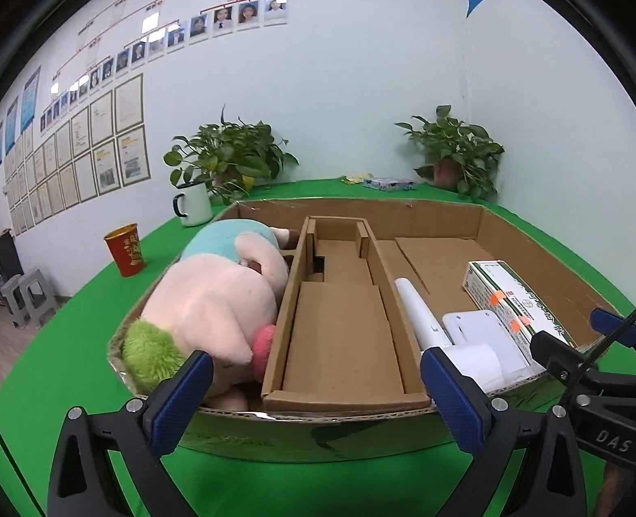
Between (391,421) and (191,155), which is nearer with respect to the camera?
(391,421)

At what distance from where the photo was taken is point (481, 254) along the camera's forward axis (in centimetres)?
36.2

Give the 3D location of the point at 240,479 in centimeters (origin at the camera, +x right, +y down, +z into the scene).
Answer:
(-4.8, 13.5, 10.4)

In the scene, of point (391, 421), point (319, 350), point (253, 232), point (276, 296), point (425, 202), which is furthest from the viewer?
point (425, 202)

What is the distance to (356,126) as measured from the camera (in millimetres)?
1010

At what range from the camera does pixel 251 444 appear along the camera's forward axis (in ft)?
0.327

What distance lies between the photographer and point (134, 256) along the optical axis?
1.203 ft

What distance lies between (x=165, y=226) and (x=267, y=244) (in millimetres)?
629

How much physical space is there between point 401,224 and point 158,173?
125.0cm

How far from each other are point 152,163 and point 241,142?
0.641 metres

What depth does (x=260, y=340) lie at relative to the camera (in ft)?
0.435

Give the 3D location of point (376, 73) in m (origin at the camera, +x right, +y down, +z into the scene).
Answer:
(0.261, -0.845, 0.890)

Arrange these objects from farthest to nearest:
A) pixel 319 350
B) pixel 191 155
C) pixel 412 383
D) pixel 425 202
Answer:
pixel 191 155 > pixel 425 202 > pixel 319 350 > pixel 412 383

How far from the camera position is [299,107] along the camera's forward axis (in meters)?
0.973

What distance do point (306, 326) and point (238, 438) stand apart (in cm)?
8.7

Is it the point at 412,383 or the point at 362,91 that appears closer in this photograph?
the point at 412,383

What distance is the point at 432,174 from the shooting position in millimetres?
1037

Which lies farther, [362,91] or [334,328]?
[362,91]

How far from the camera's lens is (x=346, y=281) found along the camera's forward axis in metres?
0.242

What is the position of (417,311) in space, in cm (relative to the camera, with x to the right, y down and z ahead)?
(8.2, 4.3, 19.2)

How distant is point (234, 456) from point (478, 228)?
49.2cm

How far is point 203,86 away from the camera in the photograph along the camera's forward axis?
2.957ft

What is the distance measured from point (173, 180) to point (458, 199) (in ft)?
3.514
